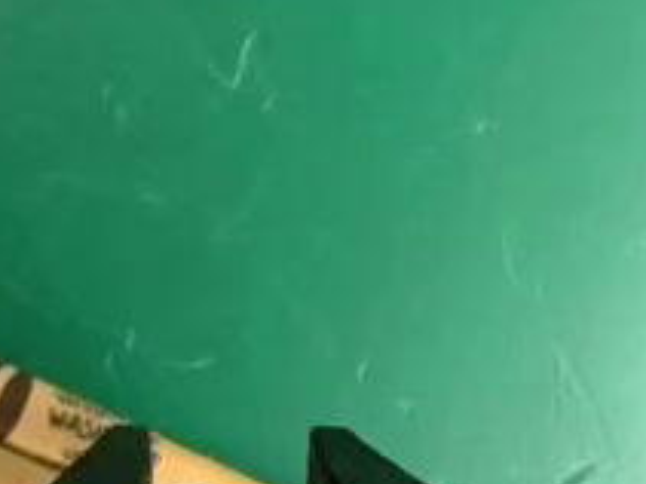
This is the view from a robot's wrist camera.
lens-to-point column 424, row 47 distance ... 14.0 centimeters
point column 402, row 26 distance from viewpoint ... 13.8 centimeters
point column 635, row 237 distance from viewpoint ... 15.7 centimeters
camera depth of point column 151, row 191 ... 12.1 centimeters
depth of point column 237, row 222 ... 12.6 centimeters
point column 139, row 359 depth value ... 12.0 centimeters
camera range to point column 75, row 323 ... 11.6 centimeters
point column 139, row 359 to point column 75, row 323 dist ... 0.9 centimeters
